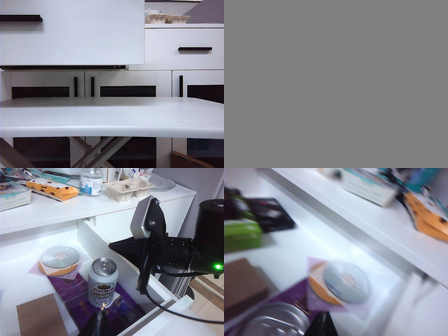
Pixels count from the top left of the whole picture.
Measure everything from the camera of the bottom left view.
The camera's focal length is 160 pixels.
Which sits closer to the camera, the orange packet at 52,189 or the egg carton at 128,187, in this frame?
The orange packet
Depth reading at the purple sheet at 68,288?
17.1 in
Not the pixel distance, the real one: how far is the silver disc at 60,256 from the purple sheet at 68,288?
5.8 in
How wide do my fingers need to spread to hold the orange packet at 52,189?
2.1 in
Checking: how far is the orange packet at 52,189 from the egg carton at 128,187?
10.9 in
